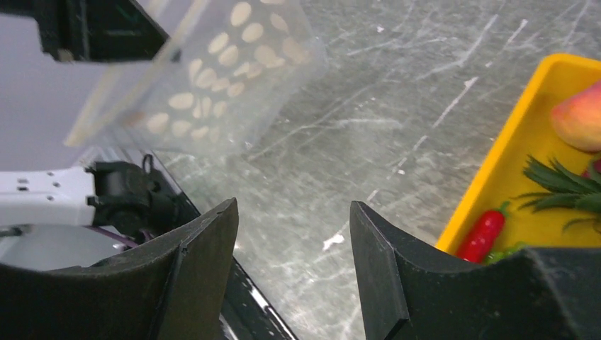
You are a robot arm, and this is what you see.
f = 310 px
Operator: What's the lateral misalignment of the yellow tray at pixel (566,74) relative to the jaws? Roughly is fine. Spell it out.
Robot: Right: thirty-one centimetres
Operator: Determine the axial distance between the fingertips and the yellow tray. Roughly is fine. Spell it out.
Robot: Twenty-three centimetres
